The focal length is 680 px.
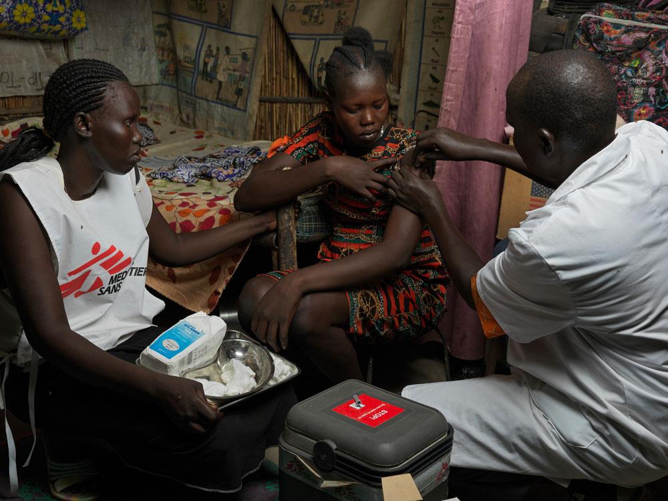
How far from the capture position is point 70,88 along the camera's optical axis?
1713 millimetres

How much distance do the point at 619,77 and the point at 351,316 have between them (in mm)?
1323

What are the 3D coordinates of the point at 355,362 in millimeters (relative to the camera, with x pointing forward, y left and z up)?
(2225, -71, -368)

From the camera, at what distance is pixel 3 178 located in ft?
5.51

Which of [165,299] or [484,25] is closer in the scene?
[484,25]

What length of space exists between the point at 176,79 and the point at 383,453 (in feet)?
13.0

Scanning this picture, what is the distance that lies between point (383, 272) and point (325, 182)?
354 mm

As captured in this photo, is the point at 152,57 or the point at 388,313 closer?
the point at 388,313

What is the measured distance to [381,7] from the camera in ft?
11.4

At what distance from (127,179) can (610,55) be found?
1.76 meters

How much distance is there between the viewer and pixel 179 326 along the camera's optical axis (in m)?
1.83

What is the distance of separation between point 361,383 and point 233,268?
118cm

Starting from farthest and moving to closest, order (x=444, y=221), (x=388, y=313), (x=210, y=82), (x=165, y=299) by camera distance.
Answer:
1. (x=210, y=82)
2. (x=165, y=299)
3. (x=388, y=313)
4. (x=444, y=221)

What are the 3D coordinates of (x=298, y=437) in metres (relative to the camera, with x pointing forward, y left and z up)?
(1.49, 0.08, -0.41)

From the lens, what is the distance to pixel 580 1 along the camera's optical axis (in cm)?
259

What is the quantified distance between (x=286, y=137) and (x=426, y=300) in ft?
2.66

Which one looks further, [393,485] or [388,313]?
[388,313]

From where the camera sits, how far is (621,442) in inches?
56.8

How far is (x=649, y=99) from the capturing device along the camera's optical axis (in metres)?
2.43

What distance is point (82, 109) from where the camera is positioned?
1.72m

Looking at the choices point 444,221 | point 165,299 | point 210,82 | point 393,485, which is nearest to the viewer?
point 393,485

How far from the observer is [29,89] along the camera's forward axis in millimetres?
4129

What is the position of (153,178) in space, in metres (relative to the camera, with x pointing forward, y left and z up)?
(3.43, 0.92, 0.36)
